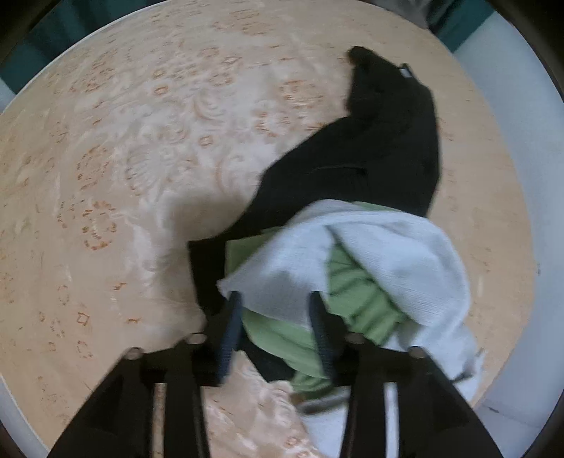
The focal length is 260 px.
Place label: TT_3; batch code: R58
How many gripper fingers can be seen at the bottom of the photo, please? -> Two fingers
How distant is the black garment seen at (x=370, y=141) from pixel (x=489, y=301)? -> 26.1 cm
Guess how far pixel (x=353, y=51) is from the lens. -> 28.4 cm
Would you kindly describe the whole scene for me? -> A cream-coloured surface with a swirling floral pattern has a loose pile of black, green and pale grey-blue cloth on it. A dark two-fingered gripper reaches in from the bottom of the view, and the corners of the image are darkened as if seen through a wide-angle lens.
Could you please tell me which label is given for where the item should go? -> The place label given is TT_3.
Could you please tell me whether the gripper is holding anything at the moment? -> The gripper's jaws are open just by the pile of cloth, and they don't appear to be holding anything.
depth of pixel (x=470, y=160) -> 29.2 cm
